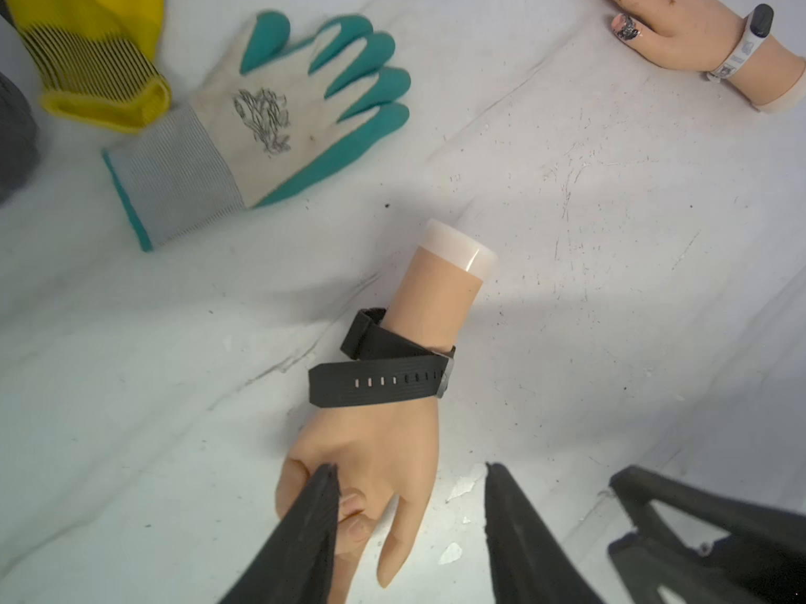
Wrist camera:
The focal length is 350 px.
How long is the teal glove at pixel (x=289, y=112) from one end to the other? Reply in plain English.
That's around 21.8 cm.
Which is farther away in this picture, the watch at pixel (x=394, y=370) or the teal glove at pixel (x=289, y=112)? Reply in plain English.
The teal glove is the farther one.
